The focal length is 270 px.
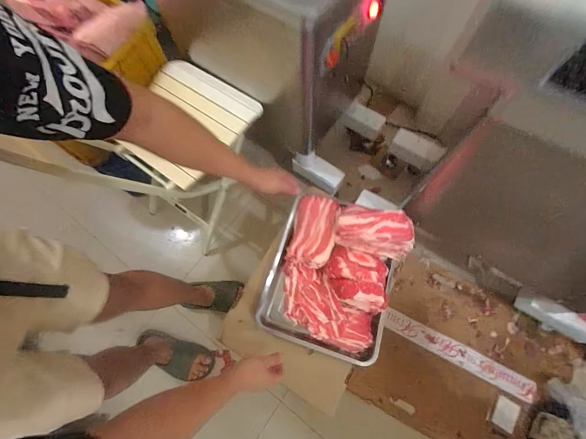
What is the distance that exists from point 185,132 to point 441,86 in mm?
1306

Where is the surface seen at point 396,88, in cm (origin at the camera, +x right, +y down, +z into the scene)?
(53.2, -67.5, 137.5)

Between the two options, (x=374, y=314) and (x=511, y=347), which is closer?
(x=374, y=314)

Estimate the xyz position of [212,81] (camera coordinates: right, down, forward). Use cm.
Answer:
(-28.2, -48.2, 93.3)

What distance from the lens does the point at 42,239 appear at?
0.524 m

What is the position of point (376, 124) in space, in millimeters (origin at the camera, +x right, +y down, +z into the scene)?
(368, -420, 1178)

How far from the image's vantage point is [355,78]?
0.871 metres

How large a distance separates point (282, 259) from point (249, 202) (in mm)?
482

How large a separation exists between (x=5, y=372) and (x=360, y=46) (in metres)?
1.055

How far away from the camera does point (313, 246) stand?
2.489 feet

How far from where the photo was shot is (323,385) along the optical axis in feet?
2.372

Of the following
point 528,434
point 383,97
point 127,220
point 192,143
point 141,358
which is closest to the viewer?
point 192,143

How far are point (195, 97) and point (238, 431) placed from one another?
1222 millimetres

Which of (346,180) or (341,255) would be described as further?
(346,180)

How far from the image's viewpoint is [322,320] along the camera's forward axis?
28.45 inches

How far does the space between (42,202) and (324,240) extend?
1218 millimetres

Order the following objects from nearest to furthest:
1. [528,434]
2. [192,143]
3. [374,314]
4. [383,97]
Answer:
[192,143], [374,314], [528,434], [383,97]

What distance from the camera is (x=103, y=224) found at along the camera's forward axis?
1.205 meters

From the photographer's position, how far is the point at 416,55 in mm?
1200

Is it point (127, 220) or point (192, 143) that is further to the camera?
point (127, 220)

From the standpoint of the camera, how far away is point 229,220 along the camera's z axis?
47.50 inches

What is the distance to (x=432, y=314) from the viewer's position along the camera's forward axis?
1.066 meters

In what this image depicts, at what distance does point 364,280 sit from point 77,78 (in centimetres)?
69.9
